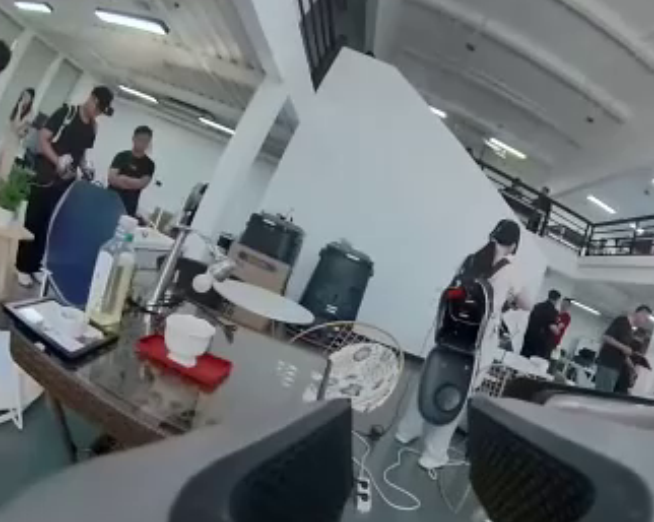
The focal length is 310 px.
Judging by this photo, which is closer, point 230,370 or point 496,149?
point 230,370

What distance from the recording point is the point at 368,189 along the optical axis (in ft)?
12.402

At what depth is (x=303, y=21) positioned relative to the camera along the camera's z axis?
2.966 m

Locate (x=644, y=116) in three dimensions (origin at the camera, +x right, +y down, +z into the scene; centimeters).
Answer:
(611.8, -295.3, 361.4)

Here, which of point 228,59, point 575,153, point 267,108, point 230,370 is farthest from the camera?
point 575,153

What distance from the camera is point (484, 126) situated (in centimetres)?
673.2

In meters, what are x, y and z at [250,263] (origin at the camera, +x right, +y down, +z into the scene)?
(-0.736, 0.021, 3.038)

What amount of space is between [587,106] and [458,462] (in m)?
7.123

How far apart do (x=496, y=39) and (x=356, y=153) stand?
3803 millimetres

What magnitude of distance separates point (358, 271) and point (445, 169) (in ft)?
6.102

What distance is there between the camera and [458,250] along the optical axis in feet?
12.042

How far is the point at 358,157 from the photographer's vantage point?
380.3 centimetres

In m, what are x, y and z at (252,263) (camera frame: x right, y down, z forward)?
(-0.717, 0.021, 3.038)

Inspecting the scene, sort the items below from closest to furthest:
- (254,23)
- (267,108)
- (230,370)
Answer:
(230,370)
(254,23)
(267,108)

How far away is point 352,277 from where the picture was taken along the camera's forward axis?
3.134m

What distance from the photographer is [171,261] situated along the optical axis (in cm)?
91.1

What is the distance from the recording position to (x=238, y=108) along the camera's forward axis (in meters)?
5.283

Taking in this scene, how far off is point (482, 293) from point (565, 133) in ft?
23.106

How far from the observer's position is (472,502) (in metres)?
1.300

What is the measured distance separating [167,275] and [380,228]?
308.6cm

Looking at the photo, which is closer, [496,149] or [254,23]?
[254,23]

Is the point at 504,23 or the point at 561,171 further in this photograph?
the point at 561,171

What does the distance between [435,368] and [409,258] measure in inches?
87.47
